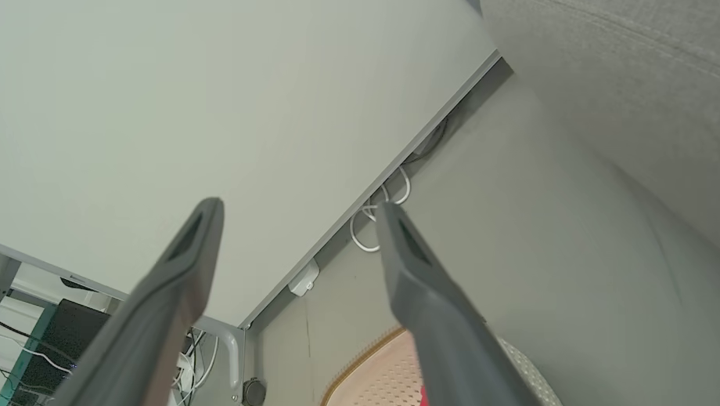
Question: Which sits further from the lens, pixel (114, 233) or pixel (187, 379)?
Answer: Pixel (187, 379)

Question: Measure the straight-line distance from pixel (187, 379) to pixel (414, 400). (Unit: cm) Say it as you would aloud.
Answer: Ninety-nine centimetres

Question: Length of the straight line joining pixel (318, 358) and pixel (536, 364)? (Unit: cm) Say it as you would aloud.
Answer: Forty-six centimetres

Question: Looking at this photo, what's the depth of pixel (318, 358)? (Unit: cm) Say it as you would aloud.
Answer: Eighty-three centimetres

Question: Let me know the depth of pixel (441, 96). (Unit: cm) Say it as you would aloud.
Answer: Seventy-seven centimetres

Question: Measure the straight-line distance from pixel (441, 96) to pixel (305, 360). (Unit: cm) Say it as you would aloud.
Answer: Sixty-four centimetres

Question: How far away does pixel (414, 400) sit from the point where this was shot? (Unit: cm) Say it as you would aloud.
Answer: Fifty-nine centimetres

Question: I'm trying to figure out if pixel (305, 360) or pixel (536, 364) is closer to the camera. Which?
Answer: Pixel (536, 364)

